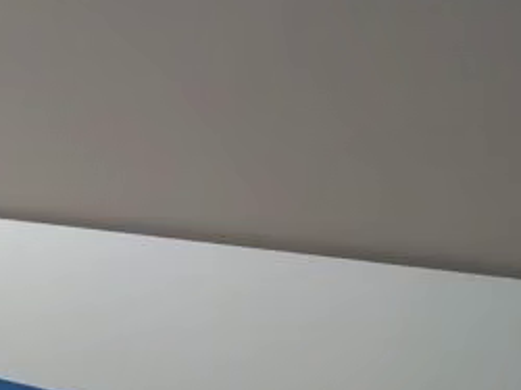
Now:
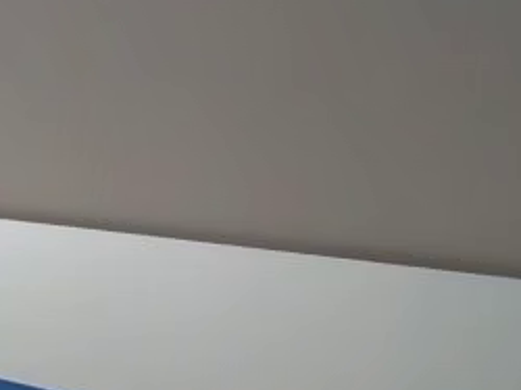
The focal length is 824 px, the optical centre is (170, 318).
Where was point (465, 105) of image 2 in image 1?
[465, 106]
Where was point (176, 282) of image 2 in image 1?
[175, 282]
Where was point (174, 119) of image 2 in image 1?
[173, 120]
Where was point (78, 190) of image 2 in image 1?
[77, 190]
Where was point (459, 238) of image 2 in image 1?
[458, 239]
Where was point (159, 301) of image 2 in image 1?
[158, 301]
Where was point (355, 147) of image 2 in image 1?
[354, 147]
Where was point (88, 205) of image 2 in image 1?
[88, 205]
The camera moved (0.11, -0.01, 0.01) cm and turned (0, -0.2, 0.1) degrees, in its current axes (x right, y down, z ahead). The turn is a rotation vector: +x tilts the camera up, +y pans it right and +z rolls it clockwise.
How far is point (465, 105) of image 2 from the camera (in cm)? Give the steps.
Same point in image 1: (465, 106)
Lens distortion: small
Without the rotation = (465, 106) rotated by (0, 0.2, -0.1) degrees = (468, 105)
Disparity in x = 468 - 465 = 3 px, too small to triangulate
Estimated depth: about 46.5 cm
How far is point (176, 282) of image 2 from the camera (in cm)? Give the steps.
Same point in image 1: (175, 282)
Lens distortion: small
Without the rotation = (175, 282) rotated by (0, 0.2, -0.1) degrees = (178, 282)
Disparity in x = 178 - 176 = 2 px, too small to triangulate
Estimated depth: about 50.6 cm
